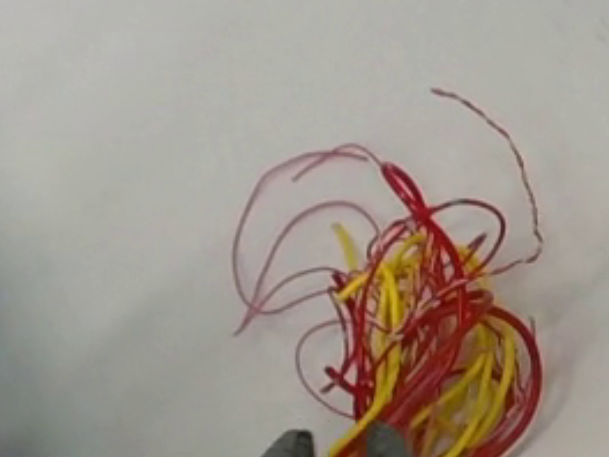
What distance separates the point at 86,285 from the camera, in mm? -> 417 millimeters
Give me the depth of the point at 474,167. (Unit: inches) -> 13 inches
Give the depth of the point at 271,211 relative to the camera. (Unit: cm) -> 38 centimeters
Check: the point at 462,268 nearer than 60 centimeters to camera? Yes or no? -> yes
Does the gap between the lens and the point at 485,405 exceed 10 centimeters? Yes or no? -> yes
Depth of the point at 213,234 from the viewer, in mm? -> 391 millimeters
